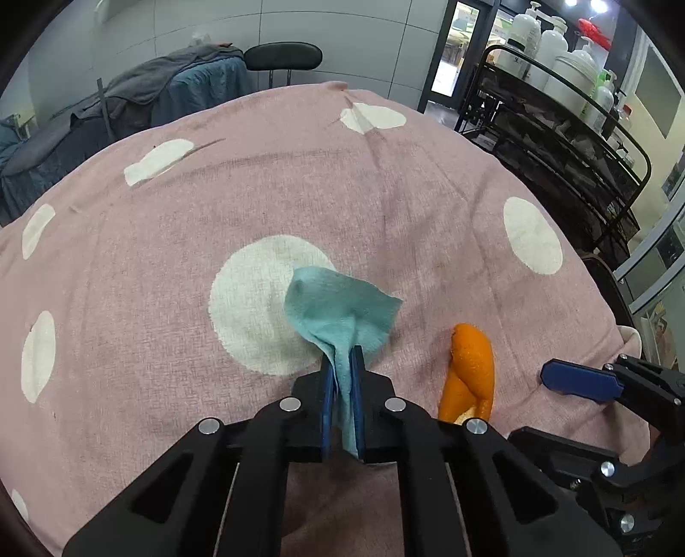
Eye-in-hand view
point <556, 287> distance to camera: 144 mm
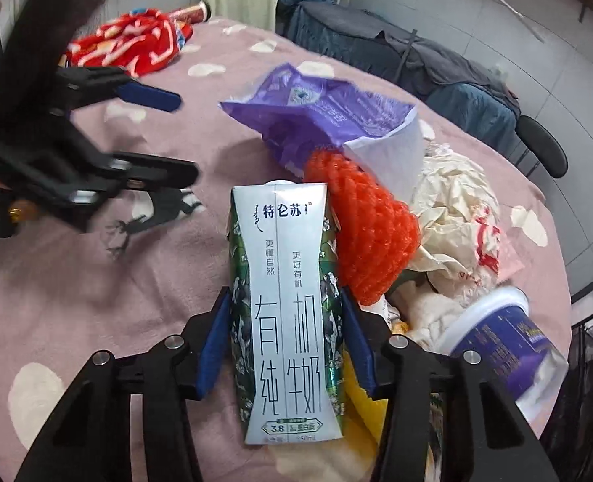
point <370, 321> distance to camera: 88 mm
